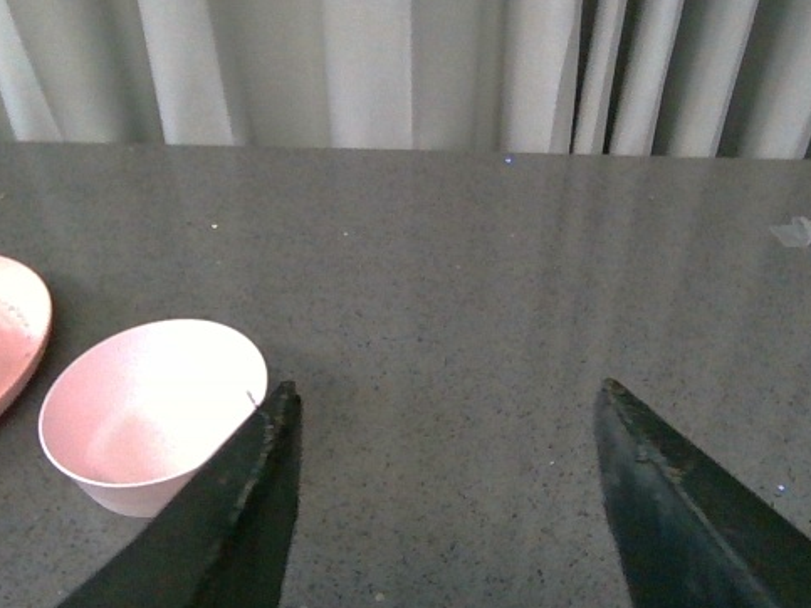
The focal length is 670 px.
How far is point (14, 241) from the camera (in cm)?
58.7
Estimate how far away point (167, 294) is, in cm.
51.7
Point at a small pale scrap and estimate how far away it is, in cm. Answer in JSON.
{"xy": [801, 232], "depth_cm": 59.1}
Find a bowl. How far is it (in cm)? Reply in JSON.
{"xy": [148, 403], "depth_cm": 41.2}
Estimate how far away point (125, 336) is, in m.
0.407
